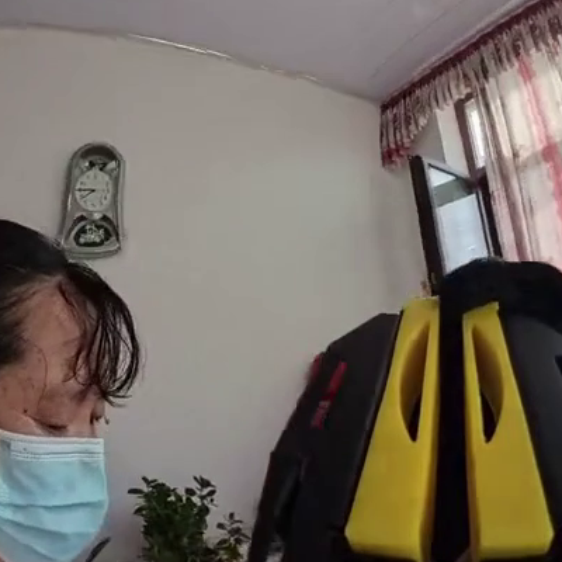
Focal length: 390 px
Prompt: From the camera, how far is pixel (486, 58)?
(A) 1.98 metres
(B) 1.26 metres
Response: A

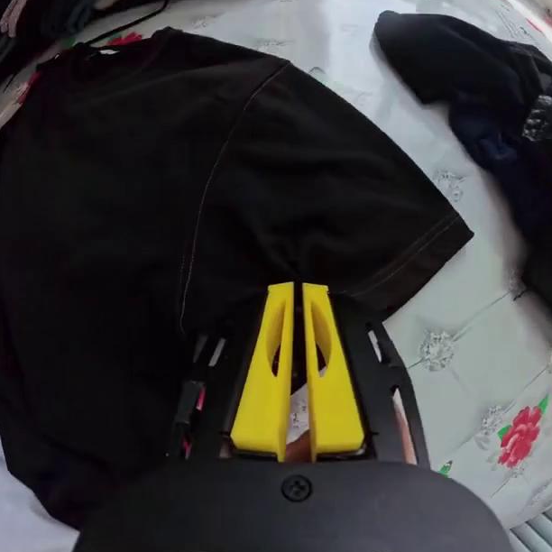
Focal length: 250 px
Prompt: From the camera, how far is pixel (409, 188)?
(A) 0.04 metres
(B) 0.11 metres
(C) 0.18 metres
(D) 0.07 metres
Response: C

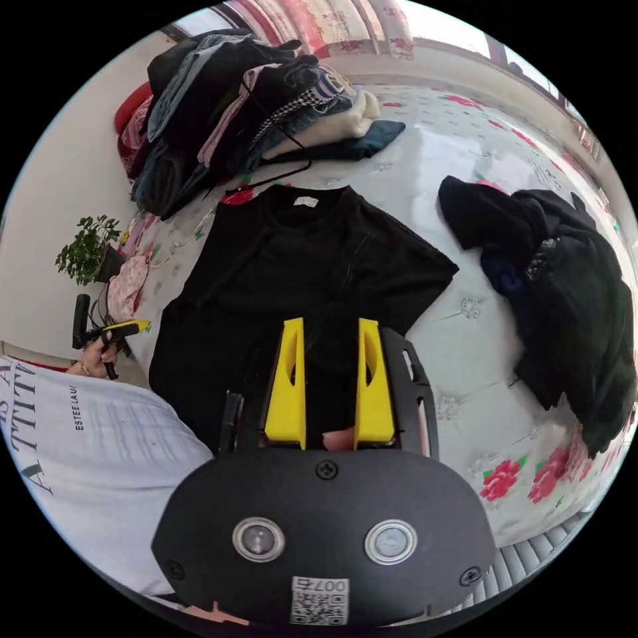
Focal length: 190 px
Prompt: From the camera, how far is pixel (329, 466)?
(A) 0.10 metres
(B) 0.05 metres
(C) 0.22 metres
Response: B

